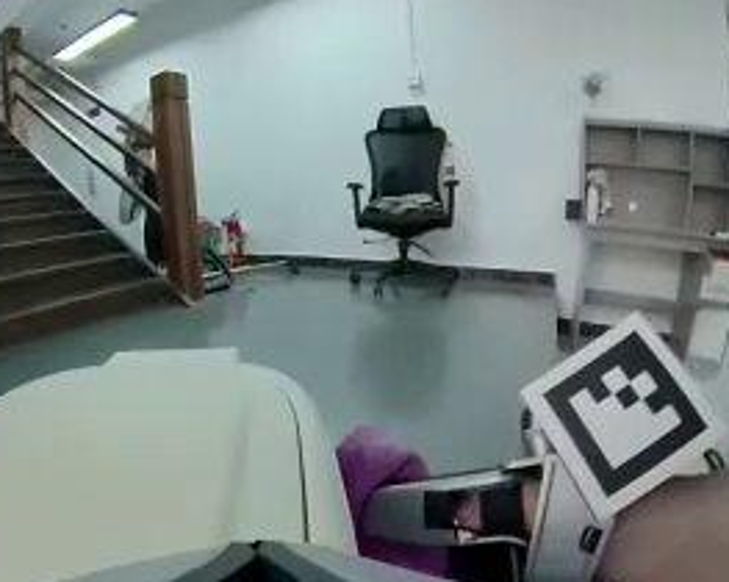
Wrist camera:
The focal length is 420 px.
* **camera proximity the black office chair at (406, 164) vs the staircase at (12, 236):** the staircase
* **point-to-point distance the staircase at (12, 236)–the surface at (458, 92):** 2.82 m
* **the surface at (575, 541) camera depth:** 0.16 m
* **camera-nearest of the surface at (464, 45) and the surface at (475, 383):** the surface at (475, 383)
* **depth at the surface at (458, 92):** 2.64 m
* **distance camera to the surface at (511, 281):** 2.74 m
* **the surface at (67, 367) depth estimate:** 1.26 m
